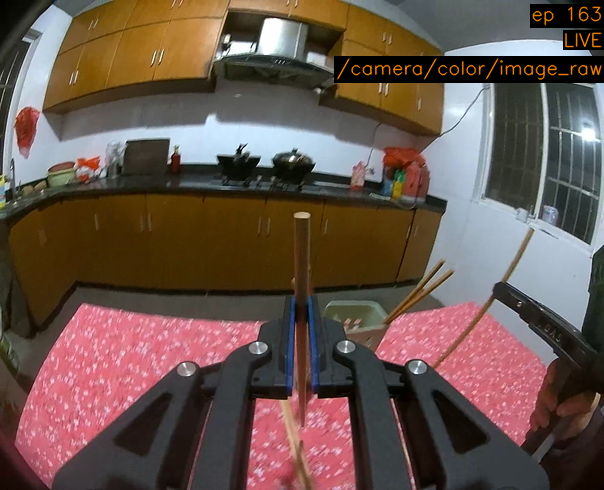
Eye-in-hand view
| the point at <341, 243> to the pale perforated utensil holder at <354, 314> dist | 1.29m |
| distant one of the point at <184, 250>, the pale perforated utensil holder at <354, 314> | The point at <184, 250> |
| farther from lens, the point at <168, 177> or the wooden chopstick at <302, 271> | The point at <168, 177> |
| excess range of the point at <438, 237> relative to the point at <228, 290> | 0.31m |
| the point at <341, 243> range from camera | 1.63m |
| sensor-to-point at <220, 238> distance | 1.38m |
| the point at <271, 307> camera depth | 1.53m |
